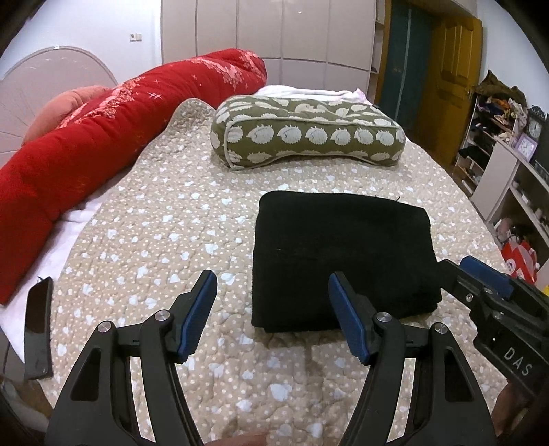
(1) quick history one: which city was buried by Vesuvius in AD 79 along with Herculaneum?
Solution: Pompeii was buried in that eruption.
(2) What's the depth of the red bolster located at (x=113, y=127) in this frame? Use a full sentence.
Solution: The red bolster located at (x=113, y=127) appears at a camera distance of 0.312 m.
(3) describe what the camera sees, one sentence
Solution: A bedroom with a black cloth-like item and a green patterned pillow on a speckled bedspread, a long red bundle and a dark phone on the left, and black gripper parts in the foreground.
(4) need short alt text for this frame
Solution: Black gripper over a bed with a dark folded item and a patterned pillow.
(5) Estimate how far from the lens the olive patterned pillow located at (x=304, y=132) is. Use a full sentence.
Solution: Seen from the camera, the olive patterned pillow located at (x=304, y=132) lies at a depth of 0.349 m.
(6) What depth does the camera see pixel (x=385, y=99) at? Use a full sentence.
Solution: Pixel (x=385, y=99) is at a depth of 2.299 m.
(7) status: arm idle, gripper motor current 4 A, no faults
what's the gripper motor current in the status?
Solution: The gripper motor current is 4 A.
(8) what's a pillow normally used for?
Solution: It supports the head while someone sleeps or rests.
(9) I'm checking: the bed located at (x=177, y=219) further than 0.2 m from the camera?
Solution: yes
